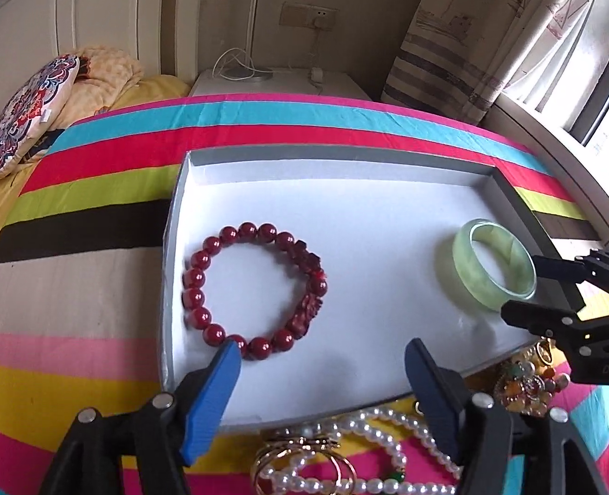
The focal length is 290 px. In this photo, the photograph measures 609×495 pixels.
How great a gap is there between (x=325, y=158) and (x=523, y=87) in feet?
2.198

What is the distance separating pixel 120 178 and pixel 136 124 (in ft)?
0.344

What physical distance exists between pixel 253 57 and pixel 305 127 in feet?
2.491

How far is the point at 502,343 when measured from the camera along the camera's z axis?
0.494 ft

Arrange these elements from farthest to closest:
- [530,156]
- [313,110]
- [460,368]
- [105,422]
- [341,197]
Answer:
[530,156] → [313,110] → [341,197] → [460,368] → [105,422]

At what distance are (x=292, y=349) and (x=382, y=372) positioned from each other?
0.158 feet

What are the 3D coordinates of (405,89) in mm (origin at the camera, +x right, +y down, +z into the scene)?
(271, -451, 678)

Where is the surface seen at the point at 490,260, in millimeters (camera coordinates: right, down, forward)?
(150, 7, 196)

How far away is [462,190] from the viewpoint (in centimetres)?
24.8

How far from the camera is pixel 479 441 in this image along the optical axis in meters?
0.048

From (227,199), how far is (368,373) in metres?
0.144

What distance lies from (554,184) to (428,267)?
43.0 cm

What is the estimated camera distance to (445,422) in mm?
65

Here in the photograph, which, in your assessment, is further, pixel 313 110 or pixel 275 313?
pixel 313 110

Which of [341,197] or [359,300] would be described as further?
[341,197]

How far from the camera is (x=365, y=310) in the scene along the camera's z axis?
15.6cm

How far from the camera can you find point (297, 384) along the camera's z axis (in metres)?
0.125

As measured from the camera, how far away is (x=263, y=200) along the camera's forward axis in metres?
0.197

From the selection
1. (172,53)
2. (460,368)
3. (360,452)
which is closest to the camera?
(360,452)

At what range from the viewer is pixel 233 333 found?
137 mm

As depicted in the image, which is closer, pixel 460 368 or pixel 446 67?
pixel 460 368

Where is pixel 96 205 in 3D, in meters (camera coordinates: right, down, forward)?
(-0.167, -0.038, 0.184)

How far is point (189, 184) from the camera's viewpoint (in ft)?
0.618
